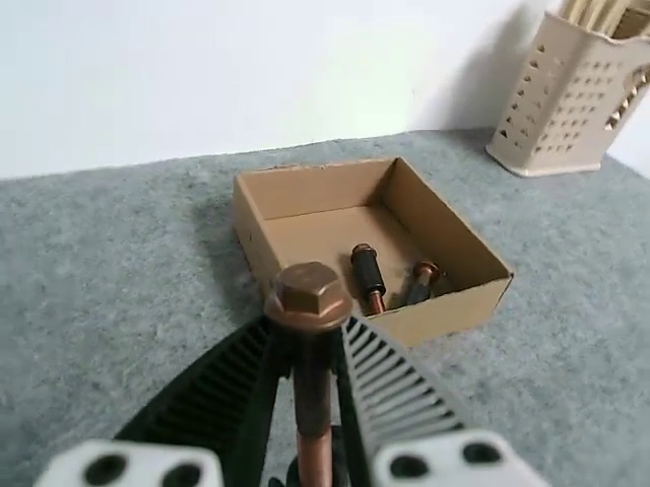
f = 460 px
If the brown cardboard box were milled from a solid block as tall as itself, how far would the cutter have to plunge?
47mm
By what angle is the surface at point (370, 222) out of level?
1 degree
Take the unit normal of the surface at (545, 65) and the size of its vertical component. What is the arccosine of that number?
90 degrees
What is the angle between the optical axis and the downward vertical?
49 degrees
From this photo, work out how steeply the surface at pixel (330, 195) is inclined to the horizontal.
83 degrees
